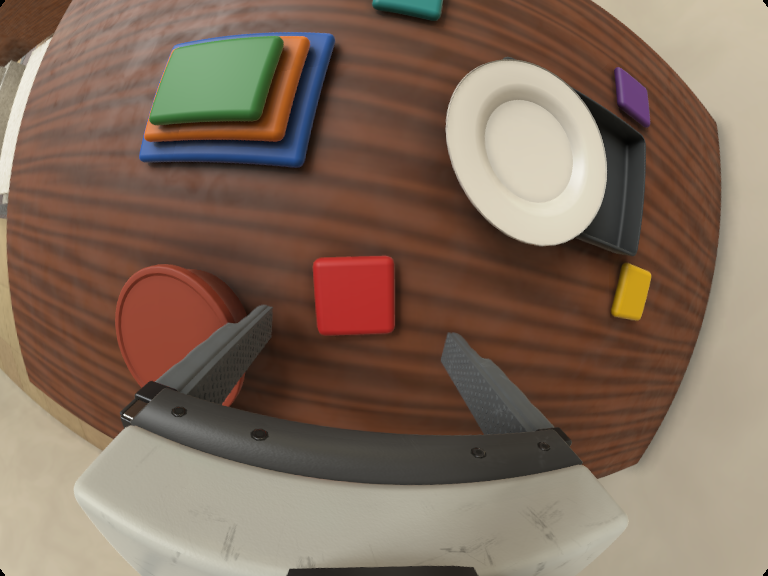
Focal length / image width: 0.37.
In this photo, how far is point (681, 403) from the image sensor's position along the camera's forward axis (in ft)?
0.946

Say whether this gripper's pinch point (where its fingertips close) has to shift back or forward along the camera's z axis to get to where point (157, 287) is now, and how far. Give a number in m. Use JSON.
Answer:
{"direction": "back", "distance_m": 0.047}

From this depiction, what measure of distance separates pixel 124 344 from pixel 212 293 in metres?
0.109

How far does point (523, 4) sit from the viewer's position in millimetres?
167

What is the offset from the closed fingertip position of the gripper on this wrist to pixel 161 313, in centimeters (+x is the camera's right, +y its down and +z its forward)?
(-14.1, -1.7, -4.3)

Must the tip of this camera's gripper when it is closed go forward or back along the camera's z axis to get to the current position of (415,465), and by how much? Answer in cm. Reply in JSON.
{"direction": "back", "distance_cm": 14.3}

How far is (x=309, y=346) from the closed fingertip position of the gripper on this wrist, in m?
0.049

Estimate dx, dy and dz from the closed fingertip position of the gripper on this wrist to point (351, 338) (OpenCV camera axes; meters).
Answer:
(-0.008, 0.006, 0.022)

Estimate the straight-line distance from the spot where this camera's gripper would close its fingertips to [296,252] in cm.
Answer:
7.8

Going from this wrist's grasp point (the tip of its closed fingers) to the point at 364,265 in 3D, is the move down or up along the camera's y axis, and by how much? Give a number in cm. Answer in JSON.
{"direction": "up", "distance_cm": 5.1}

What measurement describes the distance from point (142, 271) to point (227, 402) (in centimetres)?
11.4

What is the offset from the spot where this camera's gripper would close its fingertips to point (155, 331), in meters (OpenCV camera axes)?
(-0.152, -0.003, -0.041)

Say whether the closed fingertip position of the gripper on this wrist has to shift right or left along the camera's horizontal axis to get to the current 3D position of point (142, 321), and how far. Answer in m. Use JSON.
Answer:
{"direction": "left", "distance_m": 0.164}

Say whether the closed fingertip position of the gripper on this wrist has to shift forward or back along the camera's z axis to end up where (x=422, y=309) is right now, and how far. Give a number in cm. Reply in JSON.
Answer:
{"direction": "forward", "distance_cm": 2.1}

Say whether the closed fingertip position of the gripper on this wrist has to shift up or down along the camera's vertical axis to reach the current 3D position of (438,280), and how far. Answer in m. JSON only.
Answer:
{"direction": "up", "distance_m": 0.041}

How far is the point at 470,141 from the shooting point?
0.521ft

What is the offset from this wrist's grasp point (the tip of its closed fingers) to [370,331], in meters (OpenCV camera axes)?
(0.008, -0.002, 0.009)

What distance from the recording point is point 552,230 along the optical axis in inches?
6.89

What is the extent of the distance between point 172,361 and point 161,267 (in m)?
0.072

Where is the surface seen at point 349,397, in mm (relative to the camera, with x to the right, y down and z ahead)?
(-30, 96, 239)
